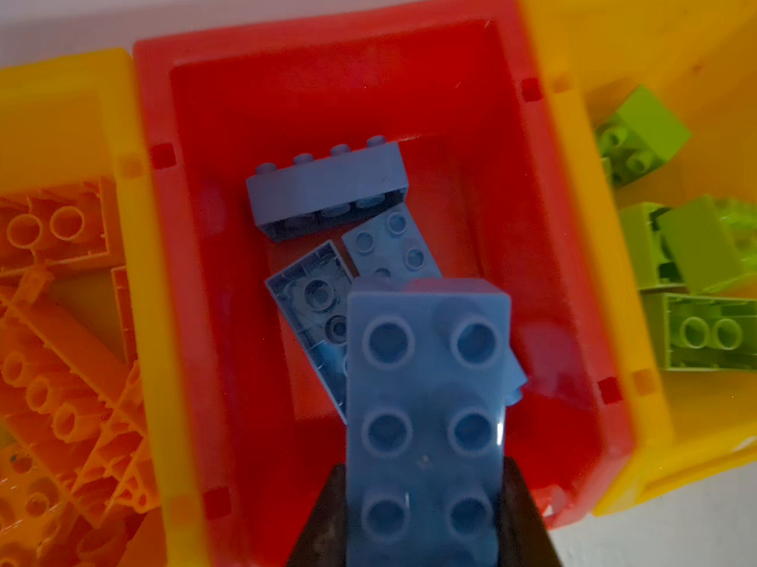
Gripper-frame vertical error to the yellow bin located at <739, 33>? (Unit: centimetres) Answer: up 9.5
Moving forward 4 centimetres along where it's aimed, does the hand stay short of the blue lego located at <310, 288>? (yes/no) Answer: yes
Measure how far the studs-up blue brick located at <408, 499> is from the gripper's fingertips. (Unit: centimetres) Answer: 2.4
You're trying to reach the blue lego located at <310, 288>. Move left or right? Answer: left
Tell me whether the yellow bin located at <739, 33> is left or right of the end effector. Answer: right
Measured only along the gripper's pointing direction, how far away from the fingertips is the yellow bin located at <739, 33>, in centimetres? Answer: 12.8
